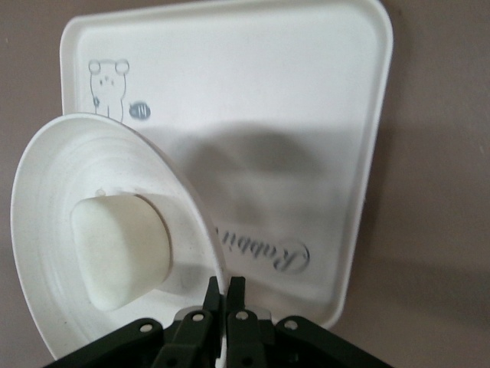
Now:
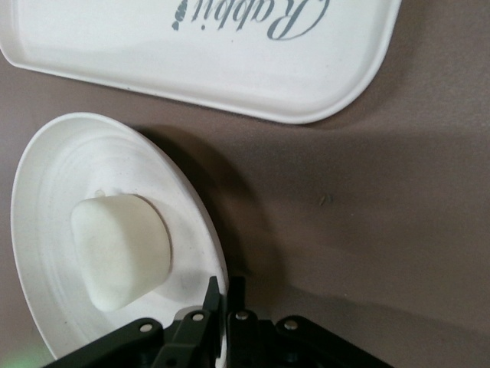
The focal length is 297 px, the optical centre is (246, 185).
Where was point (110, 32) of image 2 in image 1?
hidden
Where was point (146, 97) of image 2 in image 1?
hidden
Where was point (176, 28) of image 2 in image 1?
hidden
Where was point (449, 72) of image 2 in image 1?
[379, 311]
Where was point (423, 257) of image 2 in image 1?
out of view
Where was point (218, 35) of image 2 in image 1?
[241, 256]
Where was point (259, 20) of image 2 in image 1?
[267, 256]
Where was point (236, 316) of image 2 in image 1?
on the gripper
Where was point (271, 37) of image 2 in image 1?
[275, 267]
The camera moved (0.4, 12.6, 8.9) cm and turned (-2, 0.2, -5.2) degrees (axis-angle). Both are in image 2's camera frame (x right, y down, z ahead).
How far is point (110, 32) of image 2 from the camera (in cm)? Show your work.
Match in image 1: hidden, so can't triangulate
Depth by eye: about 19.2 cm
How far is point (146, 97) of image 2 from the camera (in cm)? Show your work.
Match in image 1: hidden, so can't triangulate
Depth by eye: about 18.7 cm
